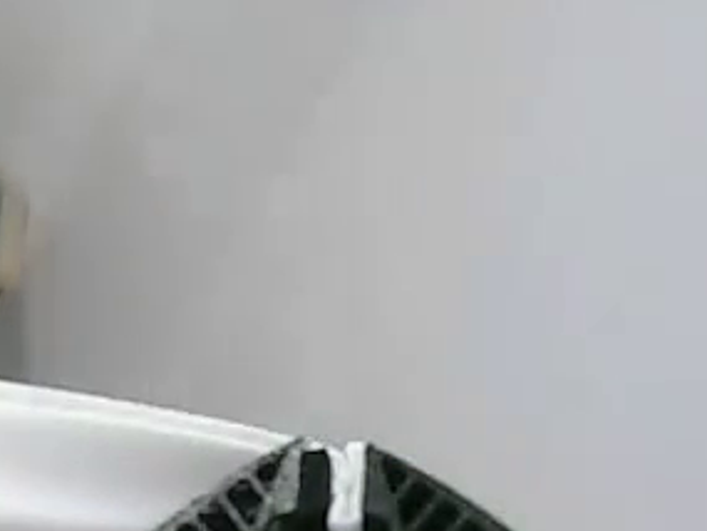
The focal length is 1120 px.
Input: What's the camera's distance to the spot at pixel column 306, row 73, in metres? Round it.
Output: About 1.3 m.
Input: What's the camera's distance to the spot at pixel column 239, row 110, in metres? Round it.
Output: About 1.4 m.
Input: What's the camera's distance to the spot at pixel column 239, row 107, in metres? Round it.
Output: About 1.4 m.
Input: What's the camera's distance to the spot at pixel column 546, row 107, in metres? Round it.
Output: About 0.9 m.
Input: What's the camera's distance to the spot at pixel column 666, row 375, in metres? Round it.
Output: About 0.7 m.
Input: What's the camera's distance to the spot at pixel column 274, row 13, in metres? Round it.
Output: About 1.4 m.
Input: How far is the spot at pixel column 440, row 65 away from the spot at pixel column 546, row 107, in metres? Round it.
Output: I get 0.2 m.
